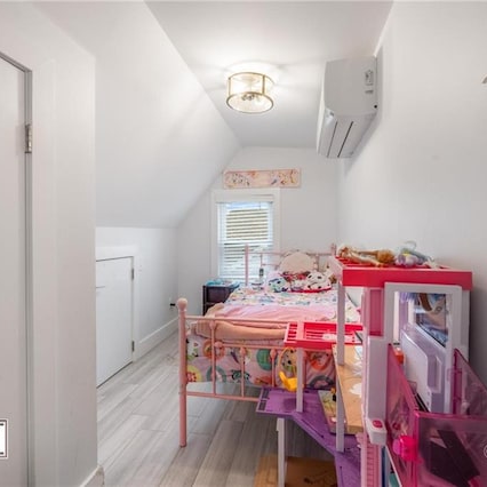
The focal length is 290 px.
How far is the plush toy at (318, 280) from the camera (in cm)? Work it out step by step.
Edges: (306, 281), (331, 281)
Actual span ≈ 26.0 cm
Span in the image = 331 - 306 = 25 px
Depth = focal length · actual span / span in the image = 290 · 26.0 / 25 = 301.6 cm
